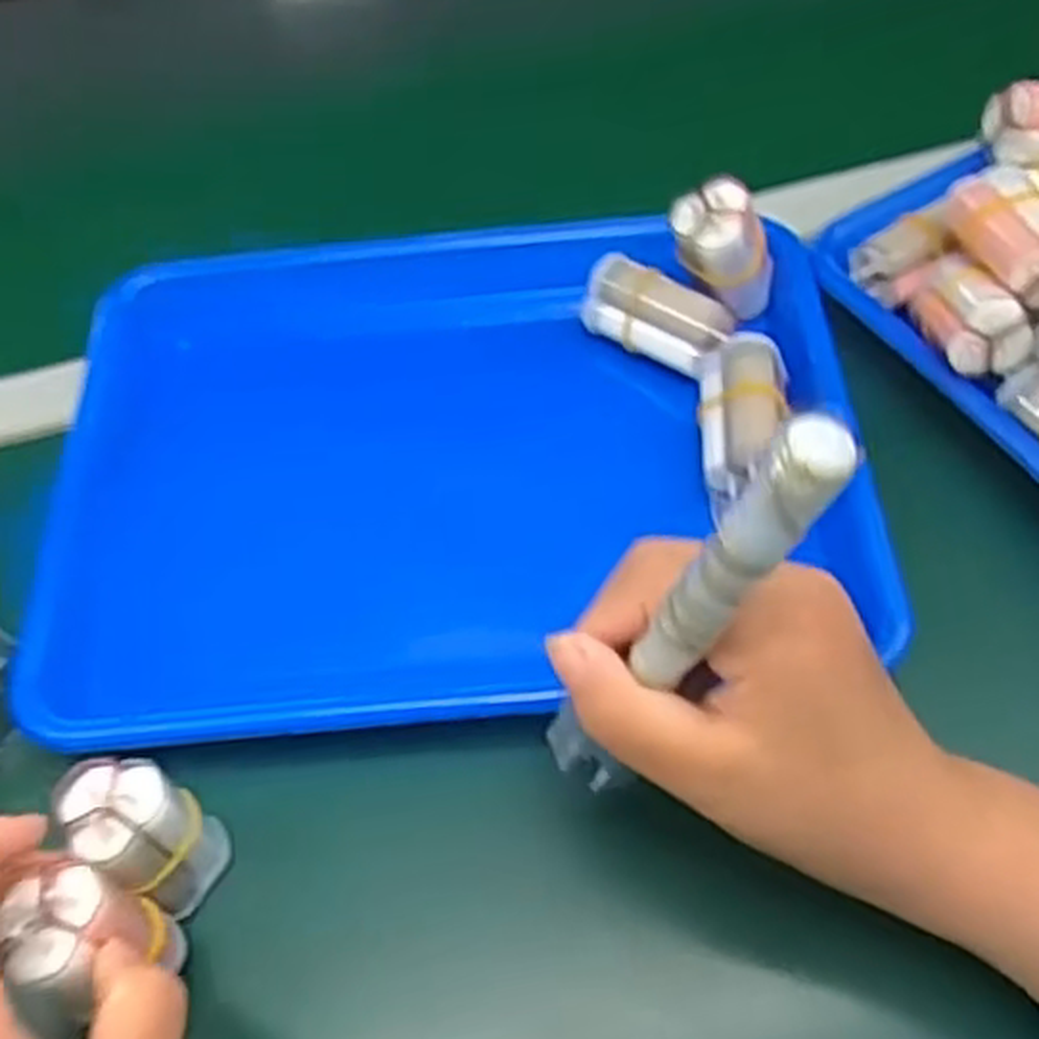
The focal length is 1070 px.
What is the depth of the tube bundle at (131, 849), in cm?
35.8
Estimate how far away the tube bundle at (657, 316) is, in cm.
48.8
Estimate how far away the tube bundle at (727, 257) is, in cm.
48.6
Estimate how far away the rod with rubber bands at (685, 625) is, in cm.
28.4
